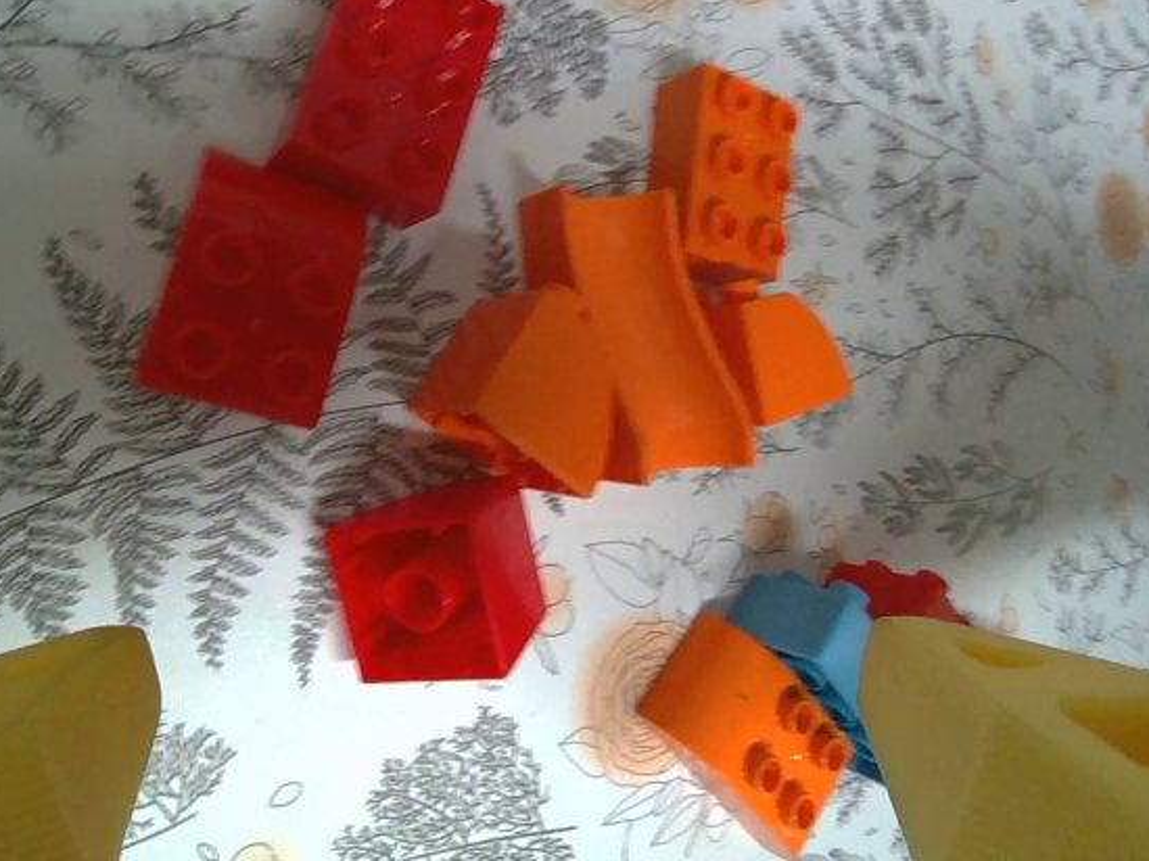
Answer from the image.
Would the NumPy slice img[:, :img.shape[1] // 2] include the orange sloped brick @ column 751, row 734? No.
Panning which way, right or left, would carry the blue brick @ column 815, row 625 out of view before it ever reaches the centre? Left.
